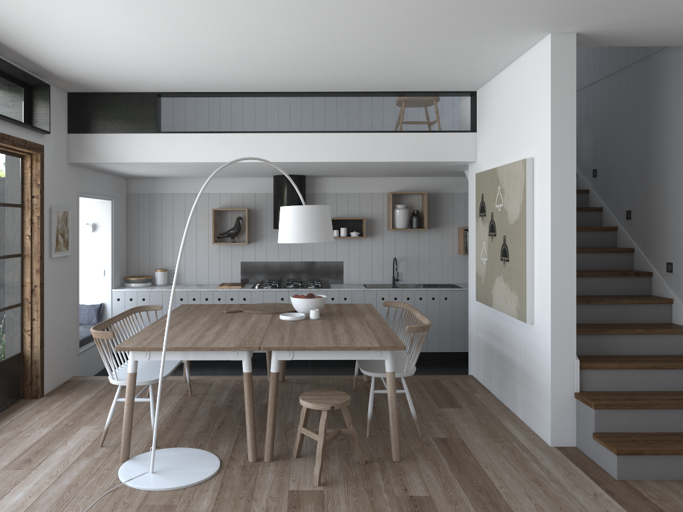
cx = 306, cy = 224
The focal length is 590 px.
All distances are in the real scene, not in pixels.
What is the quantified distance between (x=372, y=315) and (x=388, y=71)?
6.89 ft

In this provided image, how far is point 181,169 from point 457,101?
306 centimetres

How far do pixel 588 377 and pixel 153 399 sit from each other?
3017mm

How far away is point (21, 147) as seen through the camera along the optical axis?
488cm

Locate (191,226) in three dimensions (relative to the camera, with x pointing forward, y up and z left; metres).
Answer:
(7.72, -0.02, 1.52)

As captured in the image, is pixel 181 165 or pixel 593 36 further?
pixel 181 165

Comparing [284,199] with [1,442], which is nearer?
[1,442]

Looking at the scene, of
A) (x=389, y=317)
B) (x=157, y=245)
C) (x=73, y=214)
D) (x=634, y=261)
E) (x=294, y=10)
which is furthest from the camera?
(x=157, y=245)

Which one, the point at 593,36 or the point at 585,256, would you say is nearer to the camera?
the point at 593,36

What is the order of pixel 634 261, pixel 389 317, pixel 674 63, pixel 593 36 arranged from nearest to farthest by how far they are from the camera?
pixel 593 36 → pixel 674 63 → pixel 634 261 → pixel 389 317

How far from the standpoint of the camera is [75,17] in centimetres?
371

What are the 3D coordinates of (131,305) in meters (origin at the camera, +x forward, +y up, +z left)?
(7.15, -0.98, 2.14)

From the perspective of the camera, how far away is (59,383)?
5.62 m

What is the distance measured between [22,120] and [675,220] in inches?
216

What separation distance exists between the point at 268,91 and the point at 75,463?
365 centimetres

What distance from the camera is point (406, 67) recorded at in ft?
16.2

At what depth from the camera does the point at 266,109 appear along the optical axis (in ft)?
19.3

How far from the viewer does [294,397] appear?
524 cm

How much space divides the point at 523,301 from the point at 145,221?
198 inches

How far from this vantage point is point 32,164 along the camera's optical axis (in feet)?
17.1

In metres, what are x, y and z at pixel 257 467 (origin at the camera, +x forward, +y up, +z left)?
(3.73, -1.53, 0.31)

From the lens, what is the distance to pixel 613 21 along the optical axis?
151 inches

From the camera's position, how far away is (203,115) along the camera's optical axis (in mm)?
5895
